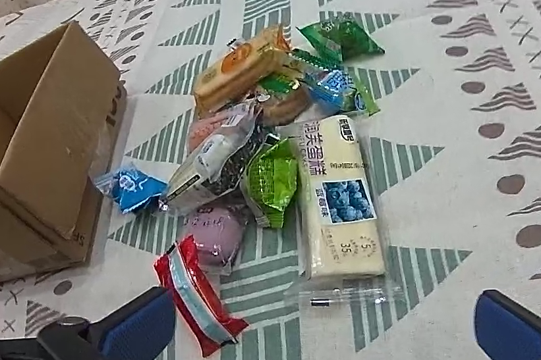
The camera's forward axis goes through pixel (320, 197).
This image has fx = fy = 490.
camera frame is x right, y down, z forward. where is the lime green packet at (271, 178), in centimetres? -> (-3.1, 0.3, 29.2)
